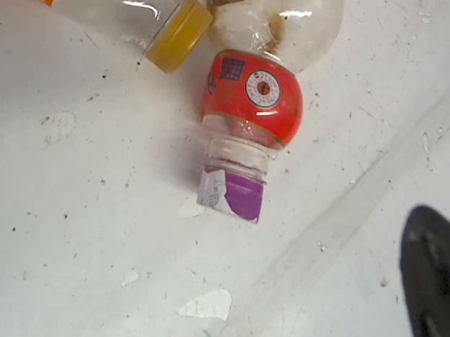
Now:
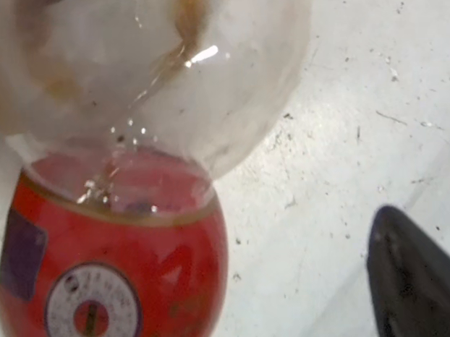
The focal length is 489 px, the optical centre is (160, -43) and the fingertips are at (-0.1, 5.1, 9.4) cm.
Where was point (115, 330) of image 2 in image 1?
[272, 94]
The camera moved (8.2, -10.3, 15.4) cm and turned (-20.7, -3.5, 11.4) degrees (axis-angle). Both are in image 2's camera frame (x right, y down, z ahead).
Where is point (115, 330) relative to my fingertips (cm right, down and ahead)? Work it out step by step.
Same point in image 1: (272, 94)
Lens distortion: small
Corrected for the turn = (272, 94) rotated by (20.7, 3.5, -11.4) degrees = (308, -112)
Disparity in y = -112 - 330 = -442 px
Pixels from centre = -112 - (-43) = -69 px
Depth = (focal length * move down - pixels from centre * move ahead) / disparity = (489 * (-10.3) - (-69) * 15.4) / (-442) = (-5036.7 - (-1062.6)) / (-442) = -3974.1 / (-442) = 9.0 cm
Right of the camera: about -0.8 cm
Down from the camera: about 6.4 cm
From the fingertips = (right, down, depth) - fingertips = (-0.8, 6.4, 9.0) - (-0.1, 5.1, 9.4) = (-0.7, 1.3, -0.4) cm
Between the fingers? maybe
